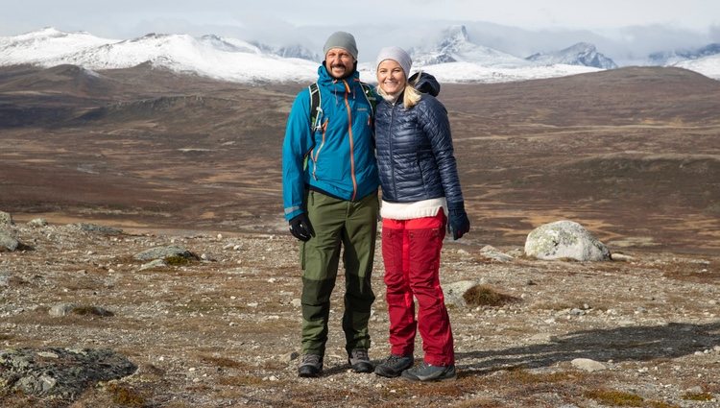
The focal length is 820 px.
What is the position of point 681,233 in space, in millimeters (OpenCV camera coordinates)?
(25111, 2327, 63844)

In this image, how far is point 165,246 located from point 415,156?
1913 cm

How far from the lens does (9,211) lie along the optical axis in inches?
2488

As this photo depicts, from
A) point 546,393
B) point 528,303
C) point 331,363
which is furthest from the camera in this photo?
point 528,303

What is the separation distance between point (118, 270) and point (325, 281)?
13559mm

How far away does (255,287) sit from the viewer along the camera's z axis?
62.3 ft

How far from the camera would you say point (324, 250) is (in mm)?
8570

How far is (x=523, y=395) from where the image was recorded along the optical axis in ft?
26.2

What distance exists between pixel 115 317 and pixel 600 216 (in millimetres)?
64931

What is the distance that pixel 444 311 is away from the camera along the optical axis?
850cm

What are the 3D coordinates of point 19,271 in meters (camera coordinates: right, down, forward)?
(-7.87, 1.55, 18.88)

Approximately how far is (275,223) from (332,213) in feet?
177

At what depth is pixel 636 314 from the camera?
16094 millimetres

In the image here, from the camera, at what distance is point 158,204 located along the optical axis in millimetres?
73500

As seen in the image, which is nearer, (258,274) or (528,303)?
(528,303)

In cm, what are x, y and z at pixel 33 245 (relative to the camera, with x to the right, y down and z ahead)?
(-990, 125, 2472)

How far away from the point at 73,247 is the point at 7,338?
48.1 ft

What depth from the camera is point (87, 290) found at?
17.4m

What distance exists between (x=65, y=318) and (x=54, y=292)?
3.20 metres

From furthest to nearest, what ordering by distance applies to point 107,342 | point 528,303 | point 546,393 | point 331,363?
point 528,303 > point 107,342 > point 331,363 > point 546,393

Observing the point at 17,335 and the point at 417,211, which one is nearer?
the point at 417,211

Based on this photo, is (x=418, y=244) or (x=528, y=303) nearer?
(x=418, y=244)

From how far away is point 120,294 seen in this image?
17266 mm
